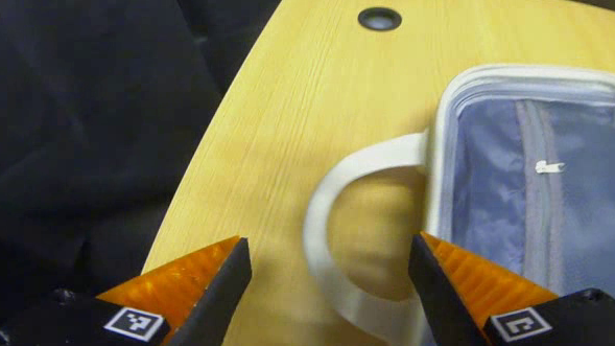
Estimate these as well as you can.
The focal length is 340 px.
Which sits closer to the camera, the wooden table at (x=258, y=142) or pixel (x=538, y=9), in this frame?
The wooden table at (x=258, y=142)
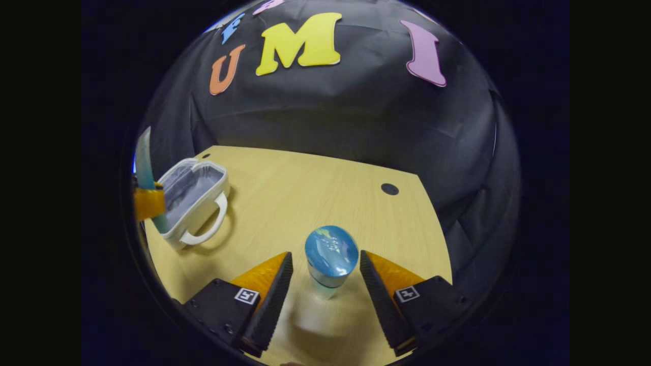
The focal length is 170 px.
Which sits closer to the camera, pixel (x=222, y=256) or the table at (x=305, y=188), in this frame?
Pixel (x=222, y=256)
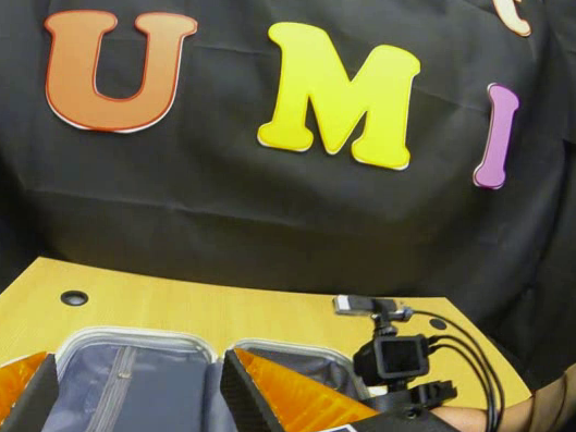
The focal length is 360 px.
Which sits closer to the camera, pixel (x=16, y=335) or pixel (x=298, y=335), in this frame?
Pixel (x=16, y=335)
